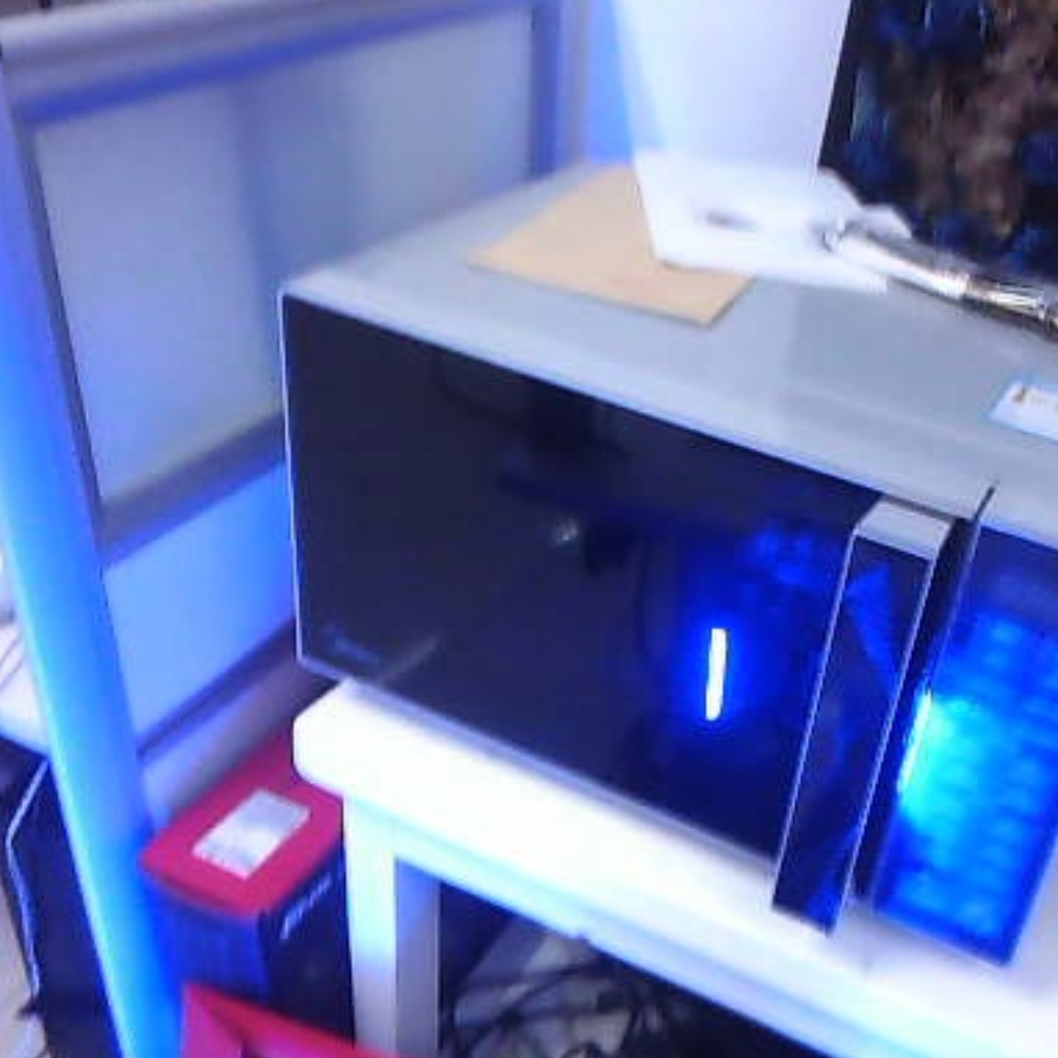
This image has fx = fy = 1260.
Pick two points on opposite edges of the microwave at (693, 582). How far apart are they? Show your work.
True size ≈ 30.4 cm
Endpoints: (639, 807), (767, 283)
Size in the image = √((767 - 639)² + (807 - 283)²) = 539 px
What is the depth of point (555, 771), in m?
0.729
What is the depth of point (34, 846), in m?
1.047
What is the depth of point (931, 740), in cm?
59.6
